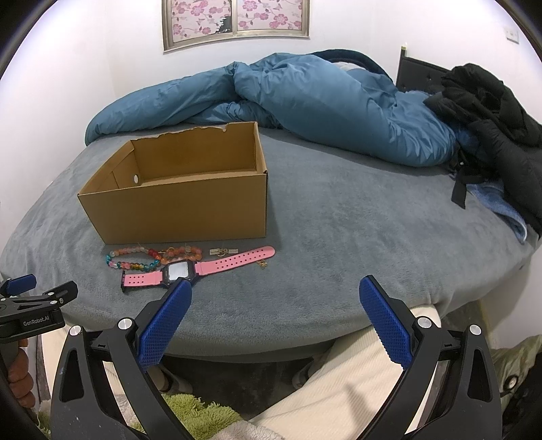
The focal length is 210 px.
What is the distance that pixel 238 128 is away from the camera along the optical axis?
0.391 meters

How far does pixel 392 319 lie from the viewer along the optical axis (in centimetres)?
6.9

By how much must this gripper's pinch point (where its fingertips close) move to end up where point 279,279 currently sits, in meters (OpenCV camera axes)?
(0.004, 0.033, 0.125)

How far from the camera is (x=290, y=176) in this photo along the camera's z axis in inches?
17.31

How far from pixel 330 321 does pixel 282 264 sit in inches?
3.83

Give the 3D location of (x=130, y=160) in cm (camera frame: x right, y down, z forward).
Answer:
(-32.4, -13.9, 37.0)

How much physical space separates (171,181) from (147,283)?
26.3 cm

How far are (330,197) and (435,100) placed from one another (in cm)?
61.5

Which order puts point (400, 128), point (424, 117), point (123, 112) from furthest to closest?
point (123, 112)
point (424, 117)
point (400, 128)

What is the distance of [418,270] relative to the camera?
246mm

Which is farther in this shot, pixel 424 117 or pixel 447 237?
pixel 424 117

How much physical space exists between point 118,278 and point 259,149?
0.938ft

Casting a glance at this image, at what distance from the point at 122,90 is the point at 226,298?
246.3 centimetres

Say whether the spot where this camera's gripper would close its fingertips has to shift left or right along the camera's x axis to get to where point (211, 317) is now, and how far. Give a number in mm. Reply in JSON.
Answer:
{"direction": "left", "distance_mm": 75}

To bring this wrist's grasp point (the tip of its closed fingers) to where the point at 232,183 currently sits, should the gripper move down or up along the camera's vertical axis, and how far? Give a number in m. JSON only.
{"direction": "up", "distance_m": 0.083}

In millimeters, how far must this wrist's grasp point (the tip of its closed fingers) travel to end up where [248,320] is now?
116

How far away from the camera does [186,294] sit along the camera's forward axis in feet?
0.337

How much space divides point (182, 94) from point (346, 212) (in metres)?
0.714

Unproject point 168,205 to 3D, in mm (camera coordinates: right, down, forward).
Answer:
(-140, -23, 246)

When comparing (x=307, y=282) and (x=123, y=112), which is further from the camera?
(x=123, y=112)

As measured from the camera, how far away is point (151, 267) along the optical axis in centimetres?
25.4

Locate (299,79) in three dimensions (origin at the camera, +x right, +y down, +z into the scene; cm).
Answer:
(6.3, -37.9, 45.3)

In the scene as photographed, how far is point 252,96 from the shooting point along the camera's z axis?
56.6 cm

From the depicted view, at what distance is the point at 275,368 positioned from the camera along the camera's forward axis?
578 millimetres

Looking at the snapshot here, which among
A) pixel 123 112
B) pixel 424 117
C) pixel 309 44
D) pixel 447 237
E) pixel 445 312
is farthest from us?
pixel 309 44

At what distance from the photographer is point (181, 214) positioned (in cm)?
26.0

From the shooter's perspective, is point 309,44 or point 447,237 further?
point 309,44
